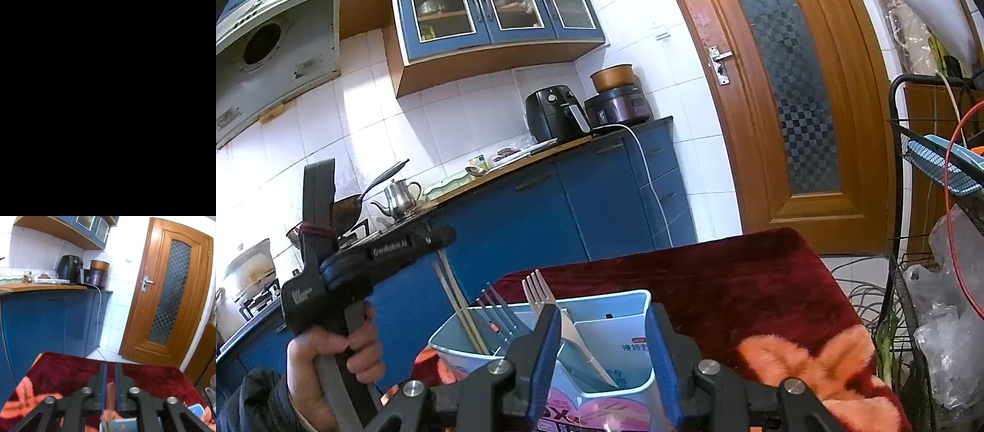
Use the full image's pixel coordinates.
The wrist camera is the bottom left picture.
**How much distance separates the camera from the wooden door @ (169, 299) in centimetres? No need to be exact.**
~119 cm

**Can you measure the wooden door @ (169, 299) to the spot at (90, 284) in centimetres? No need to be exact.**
~88 cm

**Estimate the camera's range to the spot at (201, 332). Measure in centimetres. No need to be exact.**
~108 cm

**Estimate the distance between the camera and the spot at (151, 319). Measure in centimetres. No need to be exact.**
~129 cm

